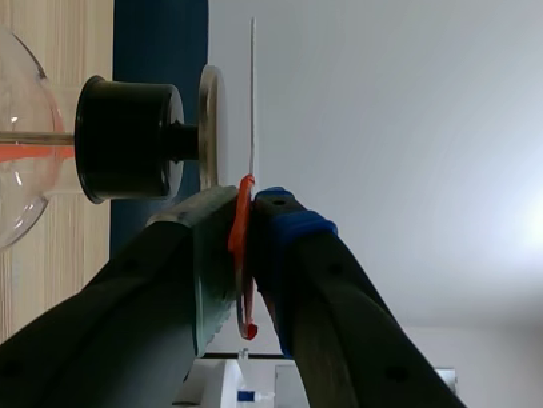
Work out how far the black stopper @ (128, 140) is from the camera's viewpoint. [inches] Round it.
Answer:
Approx. 6 in.
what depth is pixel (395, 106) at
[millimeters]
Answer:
Approx. 1239 mm.
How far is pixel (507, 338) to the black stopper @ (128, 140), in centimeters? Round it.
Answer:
Approx. 264 cm.
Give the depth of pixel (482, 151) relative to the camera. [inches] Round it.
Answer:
Approx. 54 in.
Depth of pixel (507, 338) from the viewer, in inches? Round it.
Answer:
Approx. 96 in.
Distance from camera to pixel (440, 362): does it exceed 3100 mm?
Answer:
No.
